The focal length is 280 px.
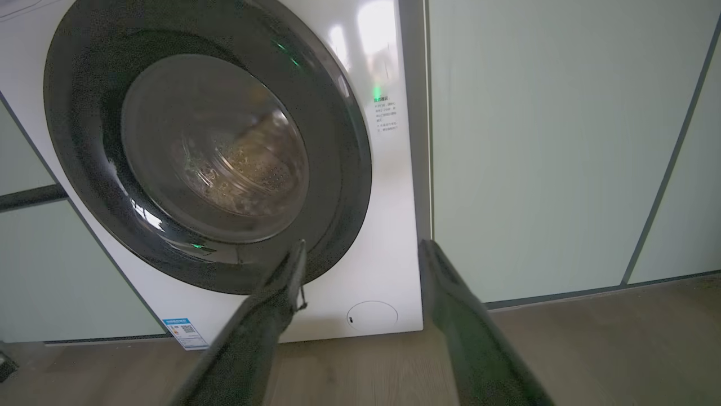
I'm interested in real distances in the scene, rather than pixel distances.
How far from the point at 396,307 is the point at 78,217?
2.096ft

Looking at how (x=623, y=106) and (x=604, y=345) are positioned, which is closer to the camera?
(x=623, y=106)

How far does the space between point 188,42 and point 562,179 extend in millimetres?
574

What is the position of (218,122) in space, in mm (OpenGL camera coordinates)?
(-209, 116, -417)

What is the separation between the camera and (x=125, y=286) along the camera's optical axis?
59.2cm

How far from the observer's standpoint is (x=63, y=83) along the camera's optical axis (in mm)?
345

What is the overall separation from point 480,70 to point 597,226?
14.24 inches

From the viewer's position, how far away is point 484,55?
1.193 feet

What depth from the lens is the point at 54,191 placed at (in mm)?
485

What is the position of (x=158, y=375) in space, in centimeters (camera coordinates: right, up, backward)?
(-48.6, -43.0, -65.8)

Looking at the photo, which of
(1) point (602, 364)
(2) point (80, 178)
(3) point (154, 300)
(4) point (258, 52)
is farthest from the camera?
(3) point (154, 300)

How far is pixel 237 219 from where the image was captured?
1.632 ft

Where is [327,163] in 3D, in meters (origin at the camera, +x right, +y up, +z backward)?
(-0.043, 0.053, -0.401)

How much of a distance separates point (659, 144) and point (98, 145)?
2.825ft

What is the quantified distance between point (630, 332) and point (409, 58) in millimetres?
696

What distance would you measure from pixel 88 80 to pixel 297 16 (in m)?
0.290

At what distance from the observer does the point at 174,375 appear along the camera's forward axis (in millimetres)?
654

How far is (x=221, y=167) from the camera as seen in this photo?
0.456m

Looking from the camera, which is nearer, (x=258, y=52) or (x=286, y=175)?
(x=258, y=52)

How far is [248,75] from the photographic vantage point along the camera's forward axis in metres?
0.377

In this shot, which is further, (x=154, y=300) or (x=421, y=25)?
(x=154, y=300)

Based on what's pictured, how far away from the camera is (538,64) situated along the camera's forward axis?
14.38 inches

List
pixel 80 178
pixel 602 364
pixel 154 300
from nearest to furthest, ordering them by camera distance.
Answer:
pixel 80 178 → pixel 602 364 → pixel 154 300
